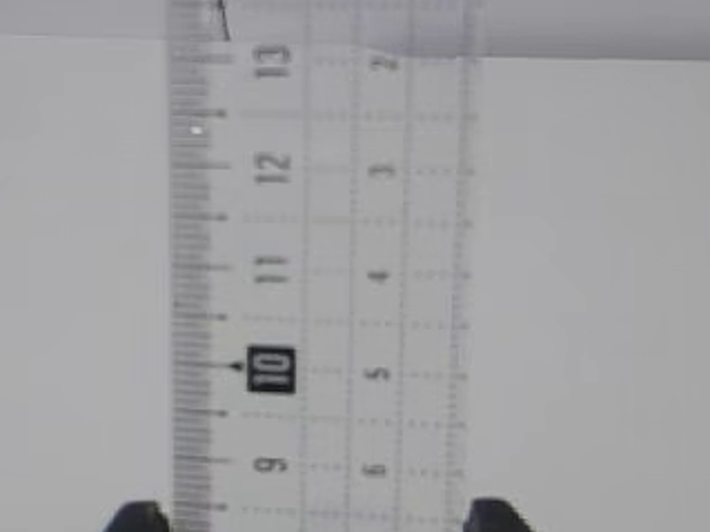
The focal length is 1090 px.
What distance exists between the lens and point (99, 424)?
0.457 metres

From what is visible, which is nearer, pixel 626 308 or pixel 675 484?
pixel 675 484

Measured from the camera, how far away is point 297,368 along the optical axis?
0.377ft

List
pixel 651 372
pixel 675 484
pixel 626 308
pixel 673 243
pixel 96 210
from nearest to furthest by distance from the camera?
pixel 675 484
pixel 651 372
pixel 626 308
pixel 673 243
pixel 96 210

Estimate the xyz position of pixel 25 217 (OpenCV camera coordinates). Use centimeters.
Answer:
(-19.7, -2.9, 64.9)

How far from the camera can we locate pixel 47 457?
1.445 ft

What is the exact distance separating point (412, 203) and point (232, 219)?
0.062 feet

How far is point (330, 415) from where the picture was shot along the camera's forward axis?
0.116 meters

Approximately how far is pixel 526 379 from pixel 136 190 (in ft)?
1.013

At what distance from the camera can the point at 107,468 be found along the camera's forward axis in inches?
16.97

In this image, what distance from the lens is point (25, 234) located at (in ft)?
2.060

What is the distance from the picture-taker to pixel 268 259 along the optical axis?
0.114 metres

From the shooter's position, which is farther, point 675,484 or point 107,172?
point 107,172

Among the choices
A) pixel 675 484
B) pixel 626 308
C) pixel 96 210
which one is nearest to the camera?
pixel 675 484

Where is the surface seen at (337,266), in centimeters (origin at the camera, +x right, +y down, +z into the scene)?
(-0.2, 0.0, 11.4)

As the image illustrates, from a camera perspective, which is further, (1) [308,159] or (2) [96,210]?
(2) [96,210]

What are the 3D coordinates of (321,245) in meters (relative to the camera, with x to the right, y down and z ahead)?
(-0.003, -0.002, 0.114)

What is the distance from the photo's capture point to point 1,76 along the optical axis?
0.892 m

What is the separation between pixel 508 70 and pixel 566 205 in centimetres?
22.1

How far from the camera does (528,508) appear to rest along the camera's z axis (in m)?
0.389

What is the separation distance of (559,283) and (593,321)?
3.7 cm

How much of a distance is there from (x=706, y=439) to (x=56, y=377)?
0.280 m
